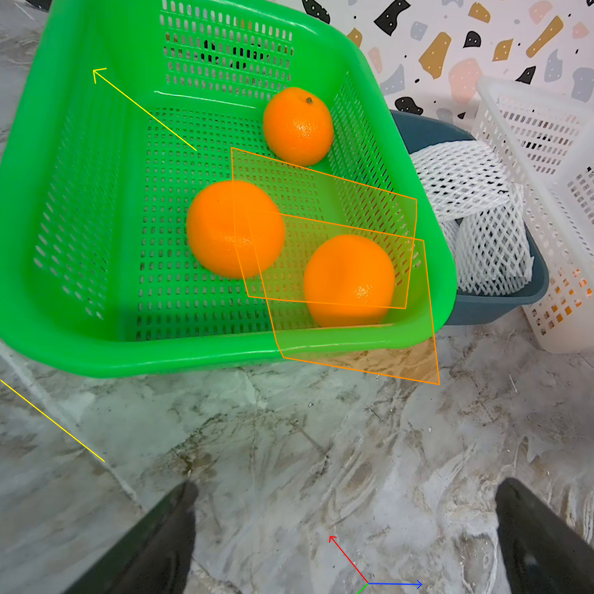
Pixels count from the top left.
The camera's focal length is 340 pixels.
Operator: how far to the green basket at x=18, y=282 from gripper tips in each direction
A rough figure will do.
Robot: left 15cm / up 2cm / forward 9cm
